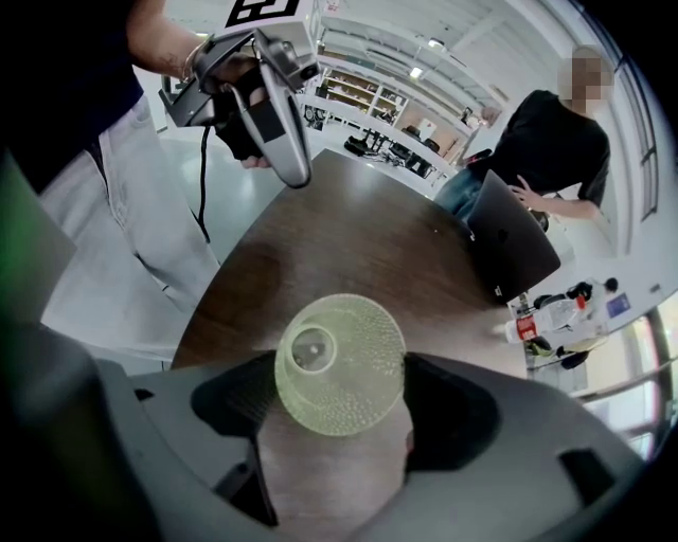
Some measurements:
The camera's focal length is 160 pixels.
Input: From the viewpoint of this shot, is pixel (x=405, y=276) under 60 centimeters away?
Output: Yes
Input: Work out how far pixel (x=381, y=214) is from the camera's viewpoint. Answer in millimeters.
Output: The depth is 339 millimeters.
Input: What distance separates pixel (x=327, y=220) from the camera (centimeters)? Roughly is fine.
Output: Roughly 27 centimeters.
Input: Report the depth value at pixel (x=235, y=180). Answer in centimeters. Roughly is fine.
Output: 126 centimeters, roughly.
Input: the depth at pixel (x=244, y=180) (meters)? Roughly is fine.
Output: I'd say 1.29 meters.
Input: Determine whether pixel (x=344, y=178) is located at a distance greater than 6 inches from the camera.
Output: Yes
